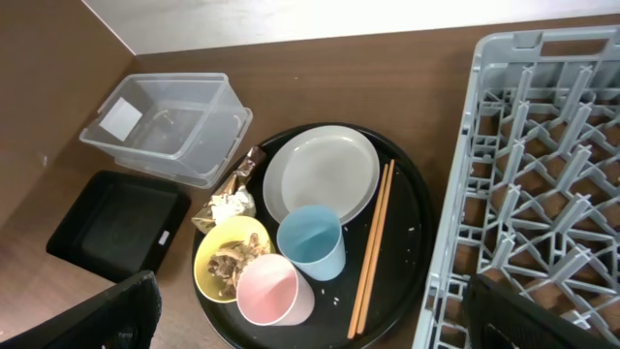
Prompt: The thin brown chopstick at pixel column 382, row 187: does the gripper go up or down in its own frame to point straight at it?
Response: down

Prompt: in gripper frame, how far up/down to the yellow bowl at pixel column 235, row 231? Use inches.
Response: 7.9 inches down

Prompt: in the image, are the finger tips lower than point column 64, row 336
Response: no

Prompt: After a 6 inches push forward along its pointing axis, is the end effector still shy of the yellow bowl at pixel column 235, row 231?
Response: yes

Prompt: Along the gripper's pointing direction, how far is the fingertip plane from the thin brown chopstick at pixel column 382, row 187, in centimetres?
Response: approximately 32.9 centimetres

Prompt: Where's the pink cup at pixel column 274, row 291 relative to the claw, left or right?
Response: left

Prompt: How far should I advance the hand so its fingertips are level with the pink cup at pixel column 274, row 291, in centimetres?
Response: approximately 22.7 centimetres

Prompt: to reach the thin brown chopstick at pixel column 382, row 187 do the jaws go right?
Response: yes

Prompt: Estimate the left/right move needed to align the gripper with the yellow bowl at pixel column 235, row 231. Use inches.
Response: 4.3 inches to the left

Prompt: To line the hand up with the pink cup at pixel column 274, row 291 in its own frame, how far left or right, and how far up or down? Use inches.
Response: 1.7 inches to the left / 9.0 inches down

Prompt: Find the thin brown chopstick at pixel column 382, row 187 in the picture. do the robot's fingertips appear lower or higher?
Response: lower

